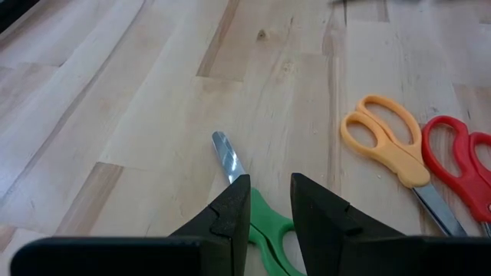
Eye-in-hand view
does the green scissors at [261, 222] fall within 2.5 cm of gripper tips
=> No.
